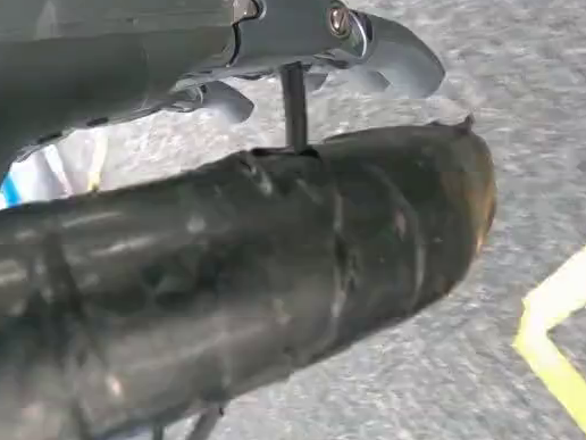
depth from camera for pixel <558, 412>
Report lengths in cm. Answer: approx. 64.0 cm
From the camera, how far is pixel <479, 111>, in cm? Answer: approx. 62.9 cm
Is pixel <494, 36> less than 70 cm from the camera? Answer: yes
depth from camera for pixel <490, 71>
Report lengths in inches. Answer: approx. 23.9 in
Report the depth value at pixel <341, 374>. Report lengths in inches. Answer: approx. 36.2 in
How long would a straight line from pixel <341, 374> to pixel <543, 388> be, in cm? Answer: approx. 37.4 cm
